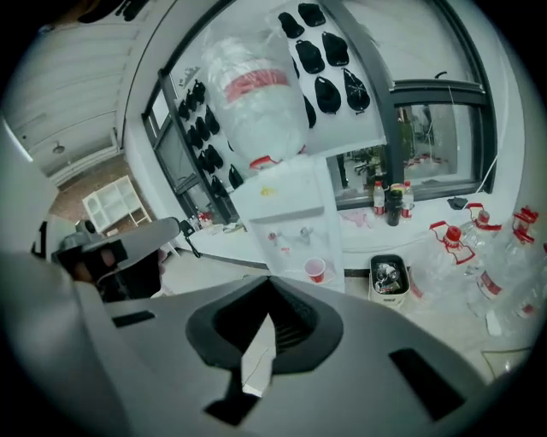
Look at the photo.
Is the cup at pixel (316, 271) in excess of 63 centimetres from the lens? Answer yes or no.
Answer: no
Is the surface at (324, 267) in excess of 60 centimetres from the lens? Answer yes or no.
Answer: no
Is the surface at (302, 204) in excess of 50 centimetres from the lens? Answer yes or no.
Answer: no
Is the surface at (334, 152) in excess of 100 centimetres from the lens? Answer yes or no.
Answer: no
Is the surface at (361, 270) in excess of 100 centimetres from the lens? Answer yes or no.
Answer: no
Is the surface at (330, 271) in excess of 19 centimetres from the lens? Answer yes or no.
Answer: yes
